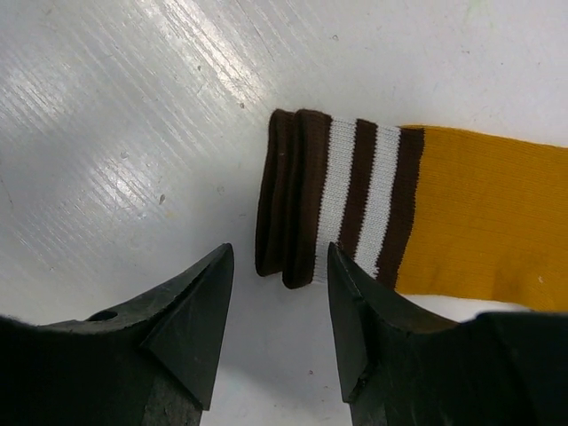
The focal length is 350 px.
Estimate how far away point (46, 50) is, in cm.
12.8
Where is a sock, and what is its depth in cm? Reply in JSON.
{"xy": [448, 212], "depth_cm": 16.4}
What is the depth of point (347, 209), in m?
0.16
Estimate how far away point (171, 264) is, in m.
0.15
